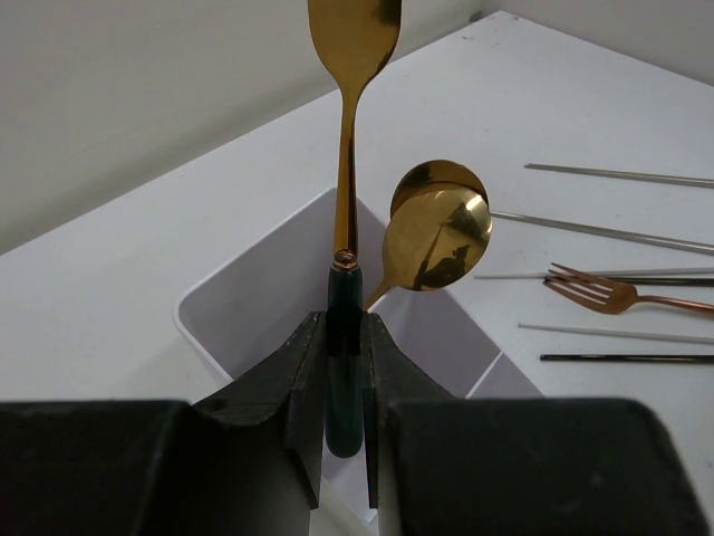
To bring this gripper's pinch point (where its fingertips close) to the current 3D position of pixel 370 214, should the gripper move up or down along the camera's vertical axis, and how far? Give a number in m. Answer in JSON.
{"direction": "up", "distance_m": 0.043}

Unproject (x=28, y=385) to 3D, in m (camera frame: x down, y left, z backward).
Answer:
(0.072, 0.215, -0.279)

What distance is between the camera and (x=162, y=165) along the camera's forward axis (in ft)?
1.397

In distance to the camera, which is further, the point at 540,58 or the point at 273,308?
the point at 540,58

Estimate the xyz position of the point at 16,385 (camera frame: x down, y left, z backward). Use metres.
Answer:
(0.072, 0.223, -0.279)

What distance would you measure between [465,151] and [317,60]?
0.672 feet

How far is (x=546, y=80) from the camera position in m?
0.511

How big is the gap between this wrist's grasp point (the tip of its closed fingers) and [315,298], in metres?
0.073

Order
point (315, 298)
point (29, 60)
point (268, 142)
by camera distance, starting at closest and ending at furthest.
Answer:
point (315, 298) < point (29, 60) < point (268, 142)

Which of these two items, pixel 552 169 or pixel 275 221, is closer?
pixel 275 221

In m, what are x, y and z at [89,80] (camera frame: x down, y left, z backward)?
(-0.150, 0.210, -0.336)

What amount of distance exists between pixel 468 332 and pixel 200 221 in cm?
26.1

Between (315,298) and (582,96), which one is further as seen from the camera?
(582,96)

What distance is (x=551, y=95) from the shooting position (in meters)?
0.492

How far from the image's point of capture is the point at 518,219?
370 millimetres

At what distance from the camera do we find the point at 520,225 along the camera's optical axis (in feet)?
1.203

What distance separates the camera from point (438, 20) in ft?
1.989

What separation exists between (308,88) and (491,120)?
0.694 ft

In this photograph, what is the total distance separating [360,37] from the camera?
111 mm

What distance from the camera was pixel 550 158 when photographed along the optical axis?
1.385 ft

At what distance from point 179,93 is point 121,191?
0.351ft

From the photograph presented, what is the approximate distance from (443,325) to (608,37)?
21.93 inches

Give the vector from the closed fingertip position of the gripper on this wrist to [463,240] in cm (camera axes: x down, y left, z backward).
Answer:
(-2.9, -4.5, -1.8)

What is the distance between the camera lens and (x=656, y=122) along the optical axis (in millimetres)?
460

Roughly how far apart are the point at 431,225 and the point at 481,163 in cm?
27.4

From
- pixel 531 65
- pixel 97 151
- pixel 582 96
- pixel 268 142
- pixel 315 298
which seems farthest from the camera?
pixel 531 65

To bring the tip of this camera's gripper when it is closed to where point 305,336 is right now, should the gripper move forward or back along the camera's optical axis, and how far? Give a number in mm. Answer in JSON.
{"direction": "back", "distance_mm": 33}
